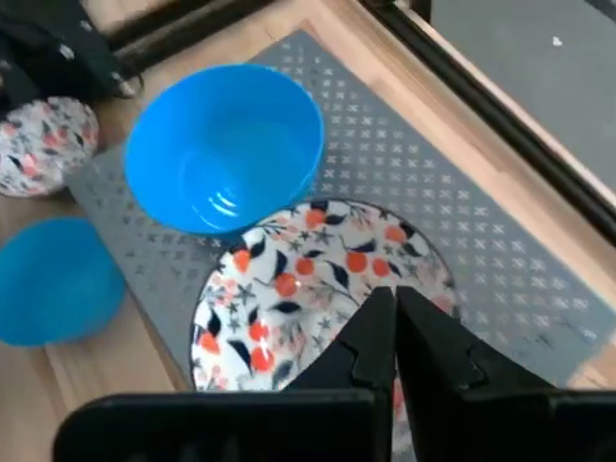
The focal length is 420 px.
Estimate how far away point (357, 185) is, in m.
0.290
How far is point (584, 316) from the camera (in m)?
0.240
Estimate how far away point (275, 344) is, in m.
0.218
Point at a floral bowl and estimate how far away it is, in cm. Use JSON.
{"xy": [312, 289], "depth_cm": 22.5}
